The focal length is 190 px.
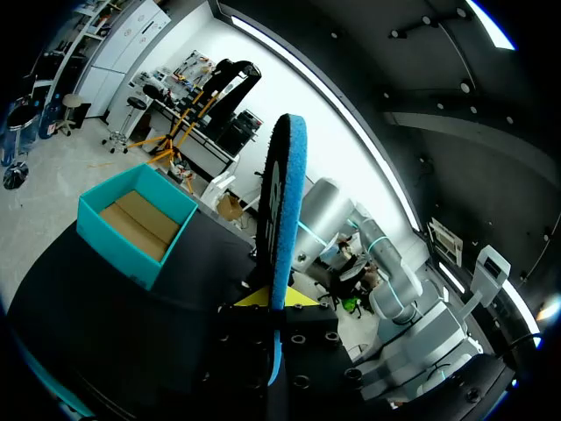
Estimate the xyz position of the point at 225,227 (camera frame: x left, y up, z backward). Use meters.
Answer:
(0.297, -0.070, -1.005)

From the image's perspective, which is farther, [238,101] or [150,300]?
[238,101]

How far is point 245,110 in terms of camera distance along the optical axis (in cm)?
237.9

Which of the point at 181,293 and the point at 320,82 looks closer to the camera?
the point at 181,293

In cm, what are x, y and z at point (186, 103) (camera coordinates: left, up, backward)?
(133.7, 160.3, -207.5)

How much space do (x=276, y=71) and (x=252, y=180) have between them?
77.33 inches

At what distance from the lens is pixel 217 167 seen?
301.0 centimetres

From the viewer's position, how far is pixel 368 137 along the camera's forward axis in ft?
8.57

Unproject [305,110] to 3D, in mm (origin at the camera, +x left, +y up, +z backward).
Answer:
(-442, 1756, -2725)

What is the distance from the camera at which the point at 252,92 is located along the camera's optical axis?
2495mm

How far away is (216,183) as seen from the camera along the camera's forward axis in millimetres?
2288

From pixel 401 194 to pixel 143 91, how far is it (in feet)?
15.55

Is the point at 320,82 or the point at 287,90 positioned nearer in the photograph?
the point at 320,82

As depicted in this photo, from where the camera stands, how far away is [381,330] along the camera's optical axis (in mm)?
625

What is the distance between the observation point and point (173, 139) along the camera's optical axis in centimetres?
264.5

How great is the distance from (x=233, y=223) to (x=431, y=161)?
152.82 inches

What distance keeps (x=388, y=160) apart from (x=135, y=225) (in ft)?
11.62

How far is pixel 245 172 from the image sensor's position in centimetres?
307.0

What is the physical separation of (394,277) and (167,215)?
0.88 metres

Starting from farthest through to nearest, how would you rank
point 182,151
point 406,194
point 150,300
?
point 406,194
point 182,151
point 150,300

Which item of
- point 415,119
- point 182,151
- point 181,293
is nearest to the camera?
point 181,293

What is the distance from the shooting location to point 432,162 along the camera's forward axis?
8.588 feet

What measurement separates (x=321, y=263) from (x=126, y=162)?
14.183 feet
